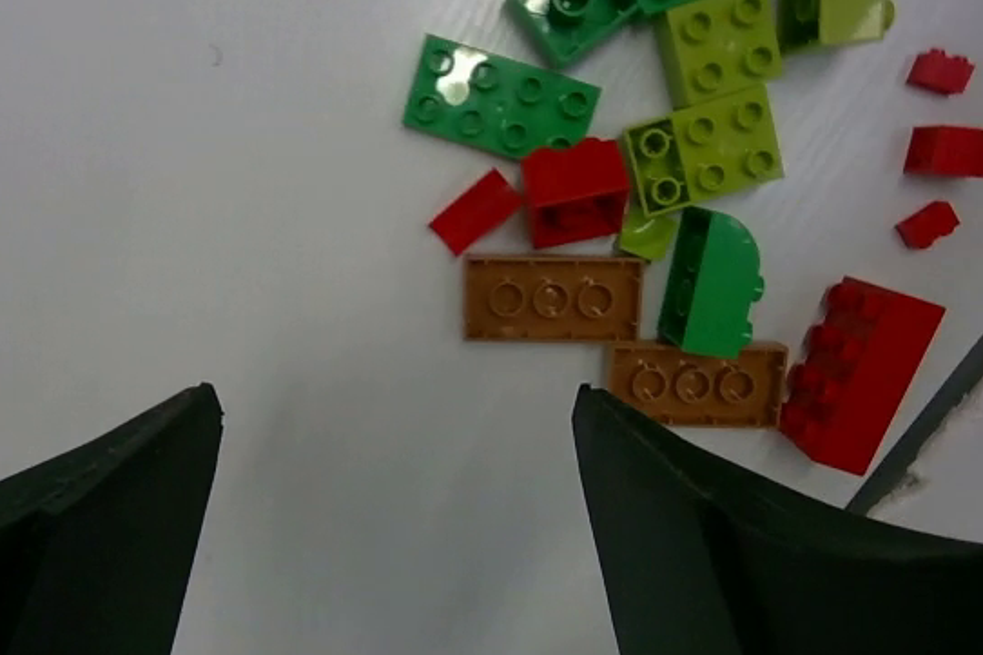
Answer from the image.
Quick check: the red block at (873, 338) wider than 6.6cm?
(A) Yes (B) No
(B)
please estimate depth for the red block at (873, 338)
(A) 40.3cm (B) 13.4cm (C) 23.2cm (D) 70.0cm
(C)
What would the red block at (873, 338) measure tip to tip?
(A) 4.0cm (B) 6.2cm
(B)
